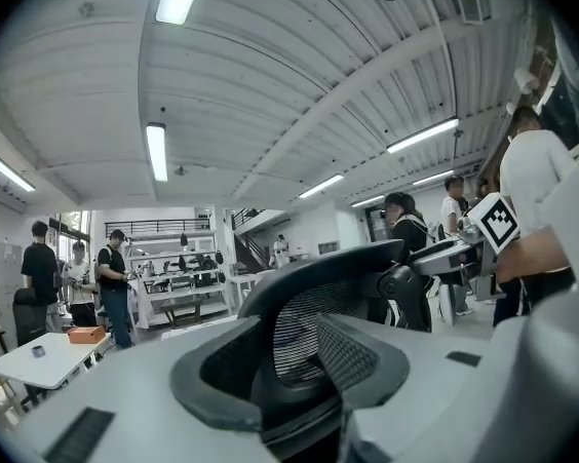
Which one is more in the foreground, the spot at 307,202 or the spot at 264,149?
spot at 264,149
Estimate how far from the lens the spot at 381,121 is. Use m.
2.0
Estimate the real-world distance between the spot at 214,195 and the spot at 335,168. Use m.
3.1
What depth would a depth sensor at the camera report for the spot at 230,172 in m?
3.0
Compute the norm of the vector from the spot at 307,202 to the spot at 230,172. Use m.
2.9
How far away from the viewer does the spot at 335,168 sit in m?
3.4
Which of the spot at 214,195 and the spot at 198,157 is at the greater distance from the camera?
spot at 214,195
